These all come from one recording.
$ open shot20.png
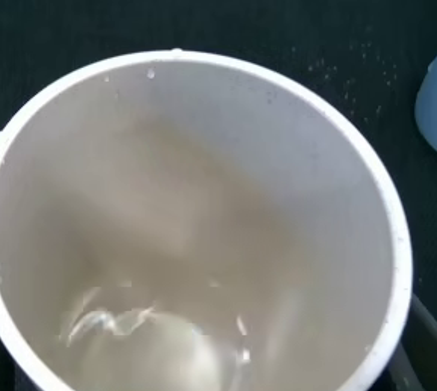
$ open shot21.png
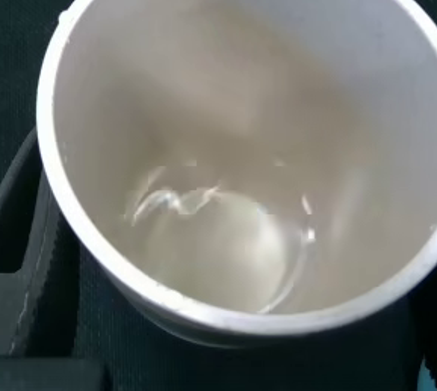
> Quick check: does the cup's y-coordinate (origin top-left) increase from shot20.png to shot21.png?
no
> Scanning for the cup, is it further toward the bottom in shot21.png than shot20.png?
no
